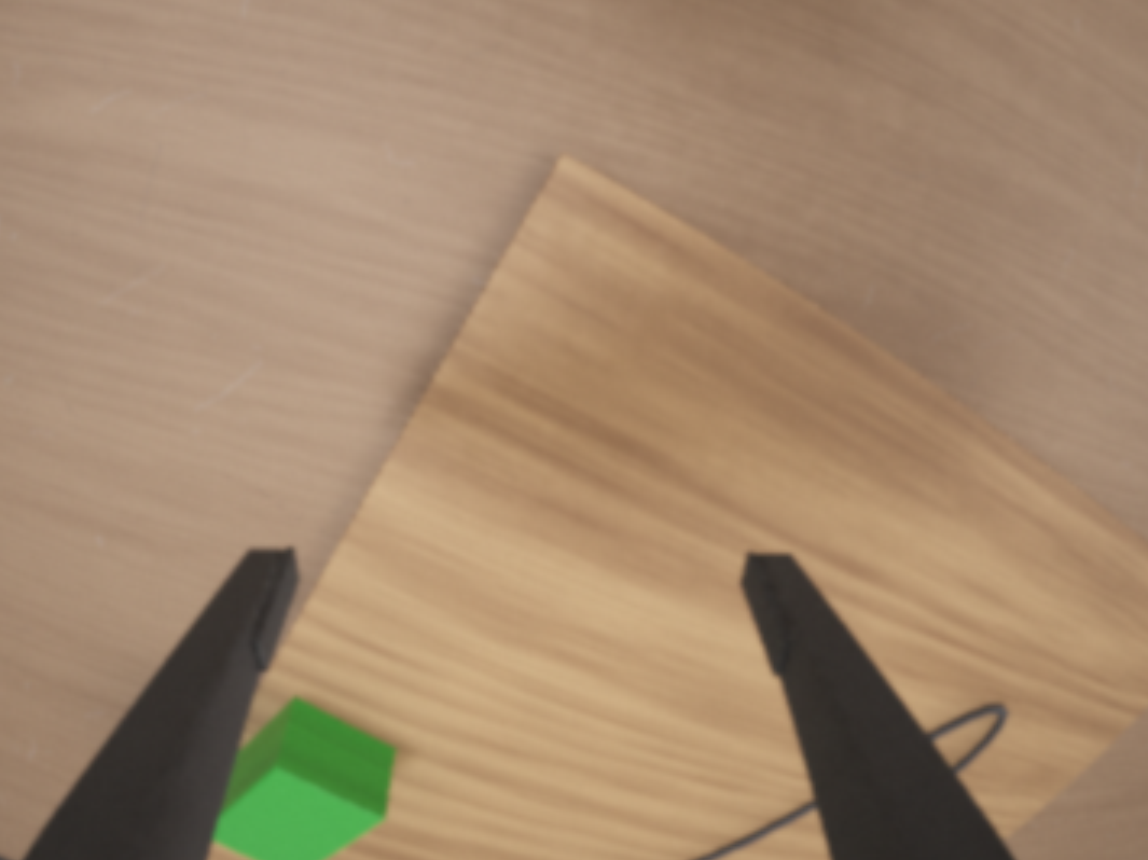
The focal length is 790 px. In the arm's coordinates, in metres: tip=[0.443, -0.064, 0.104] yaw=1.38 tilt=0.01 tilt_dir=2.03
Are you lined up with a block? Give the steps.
Block: at (305, 790)
Spot straight below the gripper: (517, 404)
Offset right in the image ≈ -0.058 m
Offset up in the image ≈ -0.111 m
Image right, in the arm's axes = (cos(yaw), sin(yaw)) = (cos(1.38), sin(1.38)) = (0.190, 0.982)
Image up, in the arm's axes = (-sin(yaw), cos(yaw)) = (-0.982, 0.190)
Move = offset right · image right + offset up · image up = -0.058 · (0.190, 0.982) + (-0.111) · (-0.982, 0.190) = (0.098, -0.078) m
New position = tip + move = (0.443, -0.064) + (0.098, -0.078) = (0.541, -0.142) m
Distance to move = √(0.098² + (-0.078)²) = 0.125 m
Lined up (within 0.02 m)? 0.125 ≥ 0.02, so no
